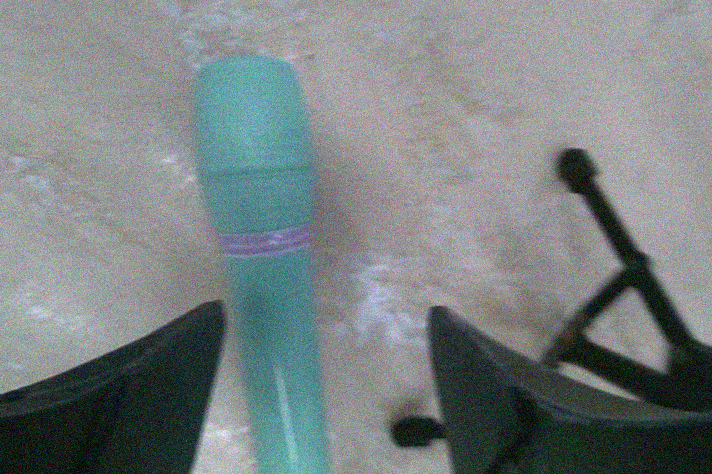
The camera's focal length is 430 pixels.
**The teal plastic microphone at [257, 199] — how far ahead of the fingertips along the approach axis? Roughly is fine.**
36 mm

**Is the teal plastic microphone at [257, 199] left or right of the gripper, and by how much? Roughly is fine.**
Left: 26 mm

